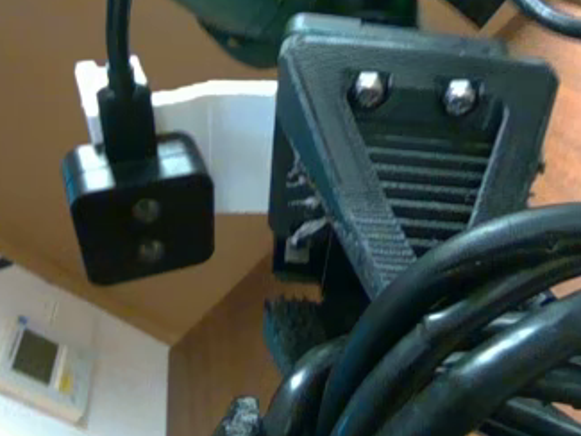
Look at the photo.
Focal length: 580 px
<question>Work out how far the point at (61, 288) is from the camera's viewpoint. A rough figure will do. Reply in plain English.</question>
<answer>From the lens, the point at (61, 288) is about 36 inches away.</answer>
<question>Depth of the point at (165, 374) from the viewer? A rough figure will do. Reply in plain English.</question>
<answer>The point at (165, 374) lies at roughly 37 inches from the camera.</answer>
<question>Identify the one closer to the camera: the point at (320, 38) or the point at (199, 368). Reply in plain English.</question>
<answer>Looking at the point at (320, 38) and the point at (199, 368), the camera sits closer to the point at (320, 38).</answer>
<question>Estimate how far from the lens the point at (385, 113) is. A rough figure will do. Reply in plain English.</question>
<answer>The camera's distance to the point at (385, 113) comes out to 5 inches.</answer>
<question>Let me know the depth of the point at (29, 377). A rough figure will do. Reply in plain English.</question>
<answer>In camera coordinates, the point at (29, 377) has a depth of 29 inches.</answer>
